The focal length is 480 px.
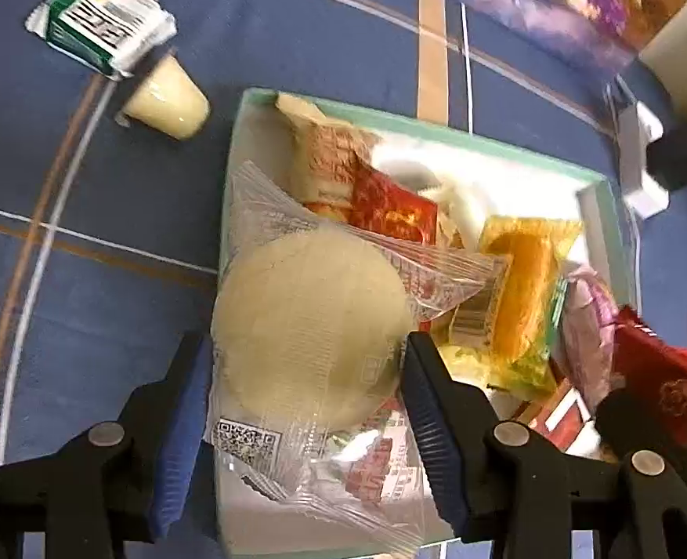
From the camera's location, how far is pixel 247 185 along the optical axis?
153 mm

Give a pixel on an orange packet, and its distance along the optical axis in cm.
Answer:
(525, 285), 24.2 cm

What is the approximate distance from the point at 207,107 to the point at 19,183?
0.356 ft

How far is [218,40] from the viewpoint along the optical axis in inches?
10.40

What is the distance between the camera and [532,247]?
25.2 centimetres

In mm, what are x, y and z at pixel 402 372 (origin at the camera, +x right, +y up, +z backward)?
(15, -23, -118)

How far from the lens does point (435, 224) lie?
0.820ft

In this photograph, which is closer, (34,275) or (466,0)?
(34,275)

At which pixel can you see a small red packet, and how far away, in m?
(391,211), 0.227 m

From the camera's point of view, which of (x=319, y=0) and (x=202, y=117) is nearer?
(x=202, y=117)

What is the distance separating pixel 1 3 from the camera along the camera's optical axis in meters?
0.21

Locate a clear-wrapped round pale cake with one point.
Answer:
(309, 332)

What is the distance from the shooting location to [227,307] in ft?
0.39

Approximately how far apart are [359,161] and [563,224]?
0.13m

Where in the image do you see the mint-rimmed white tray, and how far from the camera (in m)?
(599,183), 0.345 m

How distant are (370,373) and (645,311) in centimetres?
37.2

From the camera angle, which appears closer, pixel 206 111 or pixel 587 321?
pixel 206 111

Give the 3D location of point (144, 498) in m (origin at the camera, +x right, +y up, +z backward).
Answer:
(-0.031, -0.037, -0.068)

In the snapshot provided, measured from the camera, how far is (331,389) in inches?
4.52

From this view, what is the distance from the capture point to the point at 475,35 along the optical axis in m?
0.37

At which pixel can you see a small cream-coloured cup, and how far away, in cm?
[164,100], 21.3 cm

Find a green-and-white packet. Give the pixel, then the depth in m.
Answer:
(105, 27), 0.209 m

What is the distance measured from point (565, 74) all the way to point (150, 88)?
1.295ft
